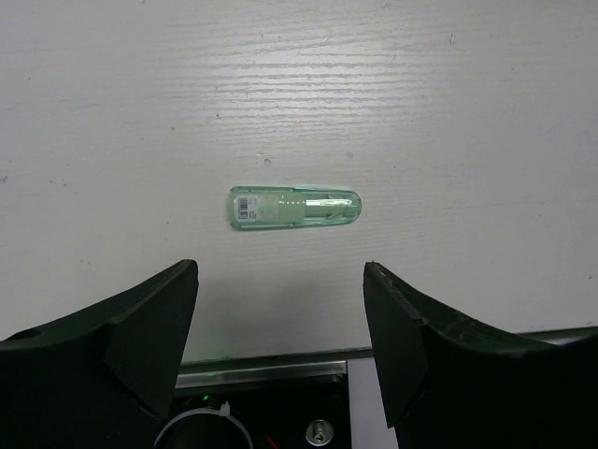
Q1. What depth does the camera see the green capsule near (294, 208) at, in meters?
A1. roughly 0.230 m

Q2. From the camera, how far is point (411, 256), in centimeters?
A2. roughly 24.9 cm

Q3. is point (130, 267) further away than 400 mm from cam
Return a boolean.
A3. false

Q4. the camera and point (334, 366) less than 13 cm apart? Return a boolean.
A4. false

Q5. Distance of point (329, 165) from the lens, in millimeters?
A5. roughly 240 mm

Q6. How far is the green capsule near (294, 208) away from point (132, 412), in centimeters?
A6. roughly 15.7 cm

